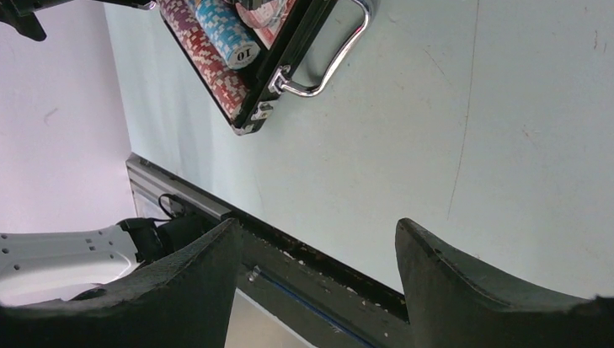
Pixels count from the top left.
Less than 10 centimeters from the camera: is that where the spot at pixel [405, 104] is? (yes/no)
no

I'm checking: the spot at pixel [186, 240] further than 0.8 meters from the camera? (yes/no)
no

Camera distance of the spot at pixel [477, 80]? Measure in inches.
9.7

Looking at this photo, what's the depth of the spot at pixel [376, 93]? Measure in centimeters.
30.7

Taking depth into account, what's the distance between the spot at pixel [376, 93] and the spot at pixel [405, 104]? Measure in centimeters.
2.9

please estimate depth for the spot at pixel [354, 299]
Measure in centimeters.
39.4

